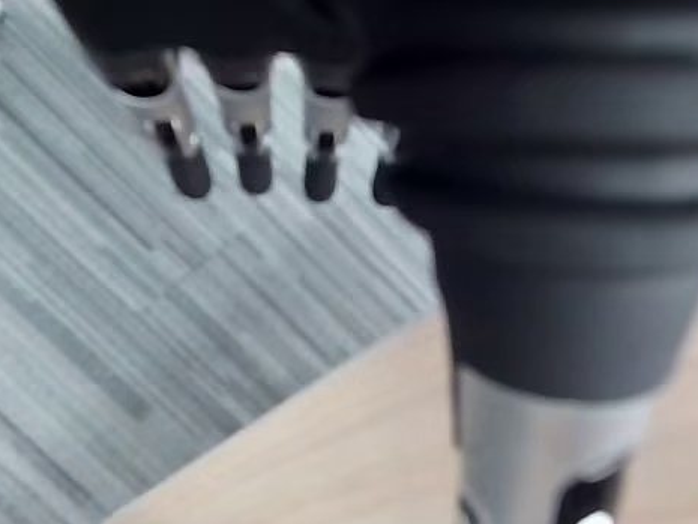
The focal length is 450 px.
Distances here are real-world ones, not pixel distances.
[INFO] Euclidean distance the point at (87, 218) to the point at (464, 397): 816 mm
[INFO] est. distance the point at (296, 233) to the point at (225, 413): 448 mm
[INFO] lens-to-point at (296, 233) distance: 1023 mm
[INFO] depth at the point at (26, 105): 774 mm
